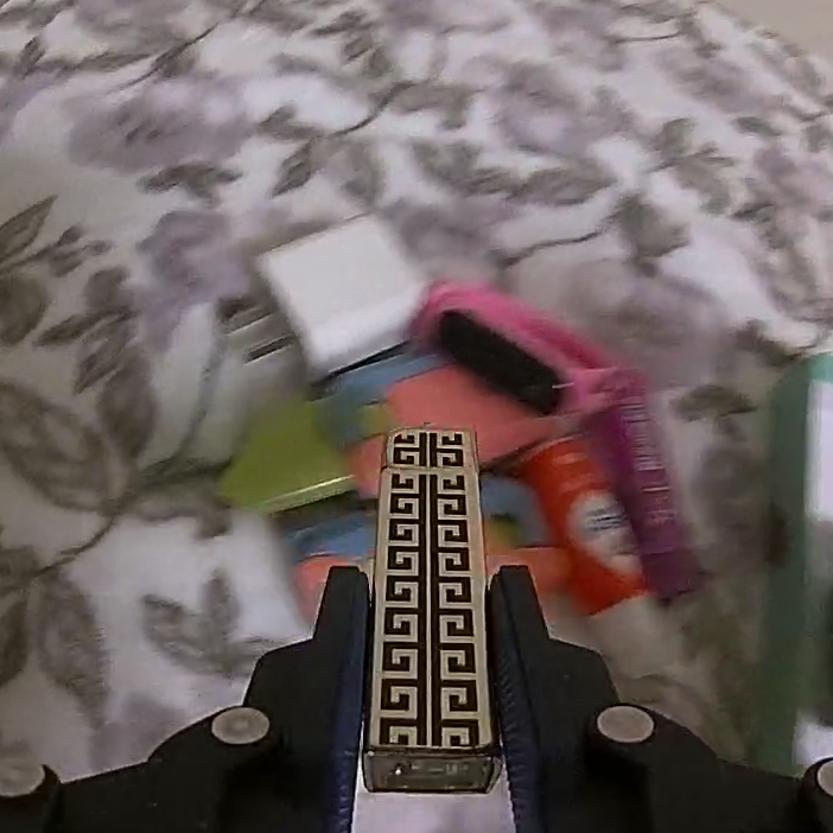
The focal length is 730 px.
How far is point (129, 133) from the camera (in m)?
0.262
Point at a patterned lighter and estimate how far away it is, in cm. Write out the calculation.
Pixel: (431, 597)
Edges: (373, 609), (485, 612)
Span in the image = sqrt((485 - 373)**2 + (612 - 609)**2) = 112 px
Real span ~ 1.8 cm
Distance from the camera = focal length * real span / span in the image = 730 * 1.8 / 112 = 11.7 cm
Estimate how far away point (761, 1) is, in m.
0.422
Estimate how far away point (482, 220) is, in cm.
27.6
